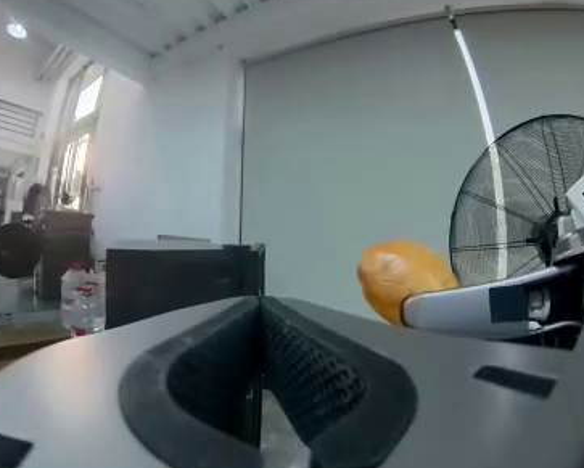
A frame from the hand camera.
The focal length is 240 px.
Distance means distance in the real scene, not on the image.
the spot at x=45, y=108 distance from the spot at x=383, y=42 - 28.3 feet
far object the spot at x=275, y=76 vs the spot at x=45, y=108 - the spot at x=45, y=108
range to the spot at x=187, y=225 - 6.4 feet
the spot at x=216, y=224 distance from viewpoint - 6.0 feet
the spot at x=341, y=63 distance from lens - 5.4 feet
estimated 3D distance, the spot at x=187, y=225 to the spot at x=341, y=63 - 6.2 feet
